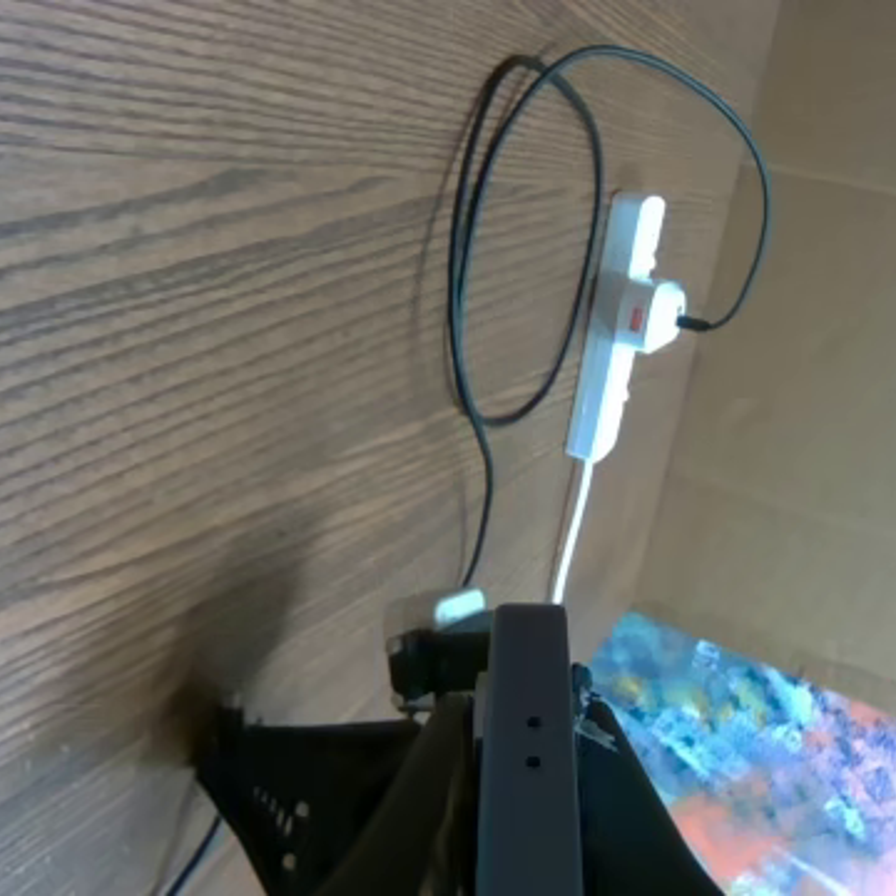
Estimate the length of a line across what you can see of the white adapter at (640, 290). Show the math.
Actual size: about 20.0 cm
Opposite edges: (613, 445), (657, 198)
Size in pixels = sqrt((657 - 613)^2 + (445 - 198)^2) = 251 px
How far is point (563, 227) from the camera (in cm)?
51.5
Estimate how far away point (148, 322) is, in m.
0.246
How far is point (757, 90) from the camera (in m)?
0.873
